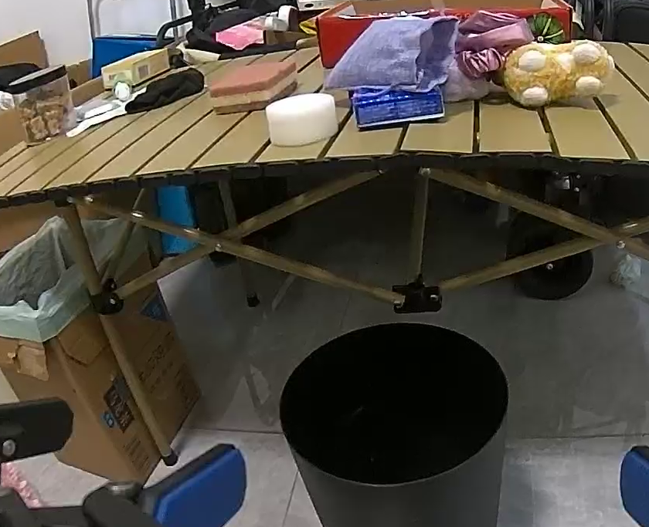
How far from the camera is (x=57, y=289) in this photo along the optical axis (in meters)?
0.662

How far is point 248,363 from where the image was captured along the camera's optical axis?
3.363ft

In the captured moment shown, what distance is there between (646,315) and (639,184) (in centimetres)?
28.7

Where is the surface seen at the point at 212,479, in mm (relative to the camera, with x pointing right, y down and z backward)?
(-25, 45, -115)

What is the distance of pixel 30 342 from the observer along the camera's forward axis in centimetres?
66.0

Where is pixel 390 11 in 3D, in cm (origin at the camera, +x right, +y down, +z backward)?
(9.3, -42.0, -88.5)

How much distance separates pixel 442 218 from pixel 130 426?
885 millimetres

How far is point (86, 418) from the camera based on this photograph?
73.6 centimetres

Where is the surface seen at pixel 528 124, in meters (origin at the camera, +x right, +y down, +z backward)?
(0.165, -0.119, -0.449)

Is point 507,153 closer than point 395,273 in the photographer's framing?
Yes

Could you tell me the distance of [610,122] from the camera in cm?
44.5

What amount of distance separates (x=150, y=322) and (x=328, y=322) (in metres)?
0.373

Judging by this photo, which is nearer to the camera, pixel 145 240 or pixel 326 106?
pixel 326 106

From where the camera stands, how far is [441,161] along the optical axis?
410mm

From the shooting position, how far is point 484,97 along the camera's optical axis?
0.531 meters

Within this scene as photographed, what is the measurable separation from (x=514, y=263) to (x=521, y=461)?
346mm

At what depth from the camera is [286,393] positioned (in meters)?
0.545

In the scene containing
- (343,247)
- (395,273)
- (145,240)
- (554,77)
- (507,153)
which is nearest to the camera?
(507,153)

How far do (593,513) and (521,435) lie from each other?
16.8 centimetres

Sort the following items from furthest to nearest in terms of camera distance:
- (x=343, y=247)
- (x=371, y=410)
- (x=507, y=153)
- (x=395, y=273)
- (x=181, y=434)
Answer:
(x=343, y=247) → (x=395, y=273) → (x=181, y=434) → (x=371, y=410) → (x=507, y=153)

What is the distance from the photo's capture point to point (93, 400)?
2.356 ft

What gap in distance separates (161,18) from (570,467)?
1.516 m

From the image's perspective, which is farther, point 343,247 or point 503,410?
point 343,247
